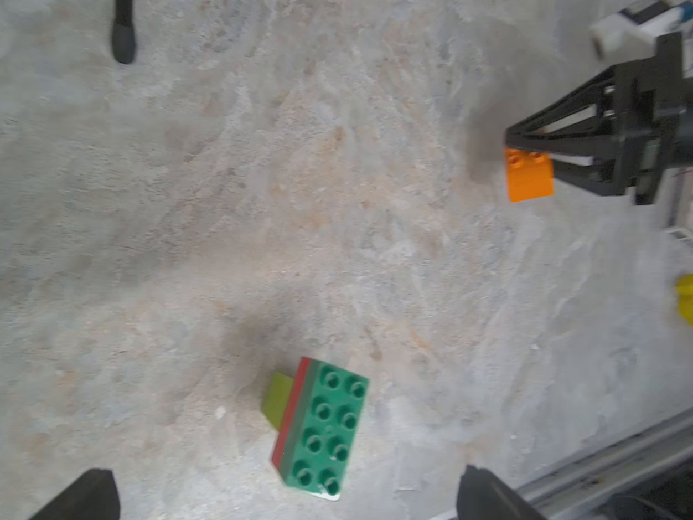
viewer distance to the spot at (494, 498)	8.4 cm
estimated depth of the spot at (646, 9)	38.6 cm
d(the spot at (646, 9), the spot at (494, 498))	45.8 cm
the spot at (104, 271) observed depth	23.7 cm
